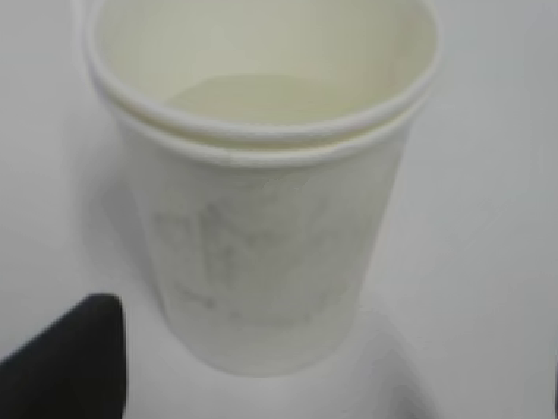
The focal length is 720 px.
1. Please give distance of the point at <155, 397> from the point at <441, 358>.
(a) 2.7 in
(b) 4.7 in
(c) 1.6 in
a
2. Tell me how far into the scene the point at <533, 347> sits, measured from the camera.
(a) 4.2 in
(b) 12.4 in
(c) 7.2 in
c
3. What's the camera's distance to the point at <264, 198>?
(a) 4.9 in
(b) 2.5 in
a
